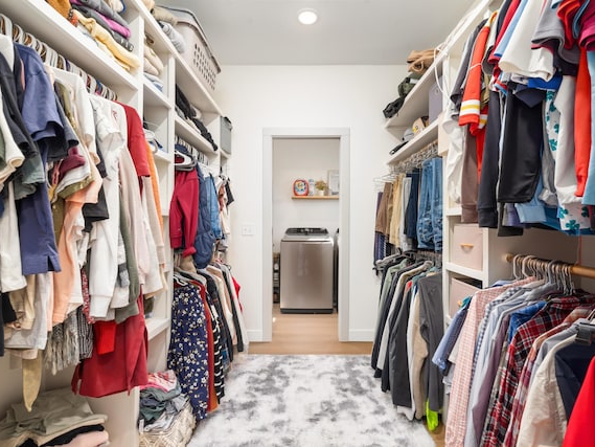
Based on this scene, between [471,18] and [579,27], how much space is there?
875mm

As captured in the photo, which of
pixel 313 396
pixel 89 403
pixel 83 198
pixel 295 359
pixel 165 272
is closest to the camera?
pixel 83 198

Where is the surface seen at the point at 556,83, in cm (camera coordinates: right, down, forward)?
(60, -33, 79)

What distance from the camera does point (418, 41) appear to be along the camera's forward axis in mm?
2678

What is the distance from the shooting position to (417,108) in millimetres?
2618

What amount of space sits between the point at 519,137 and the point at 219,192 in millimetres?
1877

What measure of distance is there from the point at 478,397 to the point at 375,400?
117 centimetres

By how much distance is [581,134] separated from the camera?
2.32 ft

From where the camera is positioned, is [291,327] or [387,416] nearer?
[387,416]

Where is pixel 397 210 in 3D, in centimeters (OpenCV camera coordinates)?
(72, -9, 248)

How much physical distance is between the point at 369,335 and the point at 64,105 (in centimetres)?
284

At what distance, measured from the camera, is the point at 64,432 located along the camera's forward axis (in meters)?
1.23

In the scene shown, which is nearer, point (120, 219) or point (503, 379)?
point (503, 379)

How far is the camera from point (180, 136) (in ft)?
7.31

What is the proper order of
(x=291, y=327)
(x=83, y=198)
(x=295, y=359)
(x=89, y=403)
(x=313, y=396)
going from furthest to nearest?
(x=291, y=327) → (x=295, y=359) → (x=313, y=396) → (x=89, y=403) → (x=83, y=198)

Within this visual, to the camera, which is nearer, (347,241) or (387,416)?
(387,416)

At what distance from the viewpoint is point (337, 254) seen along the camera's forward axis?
15.0 ft

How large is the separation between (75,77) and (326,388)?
209 centimetres

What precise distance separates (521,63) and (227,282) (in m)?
2.09

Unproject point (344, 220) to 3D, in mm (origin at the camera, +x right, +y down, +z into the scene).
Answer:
(427, -28, 3112)

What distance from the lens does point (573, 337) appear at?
2.71 feet

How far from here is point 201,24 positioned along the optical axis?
2.51 metres

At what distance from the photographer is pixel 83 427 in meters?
1.29
